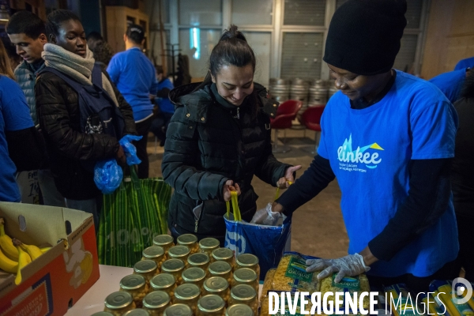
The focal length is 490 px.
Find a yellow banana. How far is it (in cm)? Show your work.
Location: (21, 261)
Edges: (20, 242), (20, 283)
Apparent size = 283 - 242 = 41 px
Actual size ≈ 13.8 cm
Distance from the camera = focal length × actual size / apparent size = 490 × 13.8 / 41 = 164.9 cm
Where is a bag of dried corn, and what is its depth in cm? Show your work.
Location: (346, 287)
Edges: (321, 285), (370, 289)
Apparent size = √((370 - 321)² + (289 - 285)²) = 49 px
Actual size ≈ 14.9 cm
Distance from the camera = focal length × actual size / apparent size = 490 × 14.9 / 49 = 149.0 cm
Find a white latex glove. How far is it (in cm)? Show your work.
Location: (338, 266)
Edges: (306, 268), (369, 267)
Apparent size = √((369 - 306)² + (268 - 267)²) = 63 px
Actual size ≈ 19.8 cm
Distance from the camera = focal length × actual size / apparent size = 490 × 19.8 / 63 = 154.0 cm
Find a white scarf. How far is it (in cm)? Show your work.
Location: (75, 66)
Edges: (44, 47), (118, 102)
Apparent size = √((118 - 44)² + (102 - 47)²) = 92 px
Actual size ≈ 44.8 cm
Distance from the camera = focal length × actual size / apparent size = 490 × 44.8 / 92 = 238.6 cm
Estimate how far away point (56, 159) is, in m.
2.46
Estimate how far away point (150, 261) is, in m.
1.53
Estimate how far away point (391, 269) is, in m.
1.70
